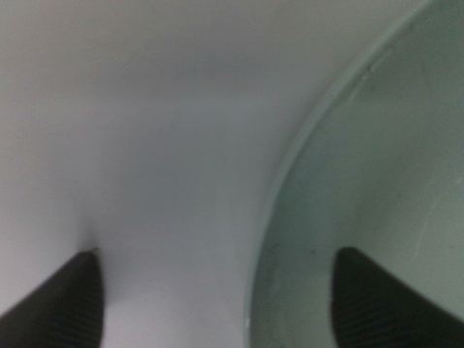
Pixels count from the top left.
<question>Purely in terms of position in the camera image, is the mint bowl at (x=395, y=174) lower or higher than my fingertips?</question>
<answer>higher</answer>
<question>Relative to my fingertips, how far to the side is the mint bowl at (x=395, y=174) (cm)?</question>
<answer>right 4.8 cm</answer>
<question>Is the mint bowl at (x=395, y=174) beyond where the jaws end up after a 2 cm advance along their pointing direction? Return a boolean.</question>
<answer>false</answer>
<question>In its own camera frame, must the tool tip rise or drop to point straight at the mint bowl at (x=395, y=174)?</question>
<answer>up</answer>
